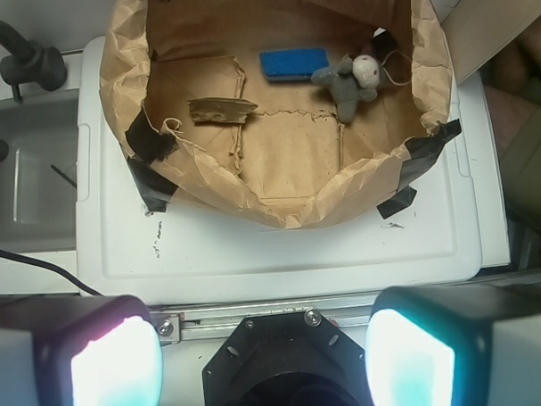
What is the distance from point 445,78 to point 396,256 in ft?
0.554

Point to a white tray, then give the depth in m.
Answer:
(274, 252), 0.292 m

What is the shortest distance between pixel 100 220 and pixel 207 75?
192mm

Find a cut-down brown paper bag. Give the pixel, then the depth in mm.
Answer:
(282, 203), 296 mm

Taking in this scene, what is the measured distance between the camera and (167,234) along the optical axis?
0.291m

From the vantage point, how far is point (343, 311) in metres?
0.290

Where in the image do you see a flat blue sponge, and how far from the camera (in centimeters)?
(292, 62), 29.8 centimeters

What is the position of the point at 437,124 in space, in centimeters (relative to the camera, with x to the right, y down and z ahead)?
(10.7, -5.1, 19.1)

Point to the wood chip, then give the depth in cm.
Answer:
[221, 110], 29.1 cm

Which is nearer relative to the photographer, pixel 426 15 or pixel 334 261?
pixel 426 15

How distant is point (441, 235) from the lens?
30.4 cm

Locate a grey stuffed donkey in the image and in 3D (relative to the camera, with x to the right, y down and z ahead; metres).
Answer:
[350,78], at (0.074, -0.114, 0.273)

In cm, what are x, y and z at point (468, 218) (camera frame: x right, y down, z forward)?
(20.8, 1.6, 30.9)

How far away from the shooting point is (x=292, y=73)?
0.297 metres

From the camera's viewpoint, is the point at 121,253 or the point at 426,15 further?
the point at 121,253

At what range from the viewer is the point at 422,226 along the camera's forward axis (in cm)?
30.4

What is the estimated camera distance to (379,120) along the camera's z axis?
0.303 metres

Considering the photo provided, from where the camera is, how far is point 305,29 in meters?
0.299

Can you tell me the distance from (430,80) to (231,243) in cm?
21.3

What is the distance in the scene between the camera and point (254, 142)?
0.305 m

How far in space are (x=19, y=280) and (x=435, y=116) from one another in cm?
42.9
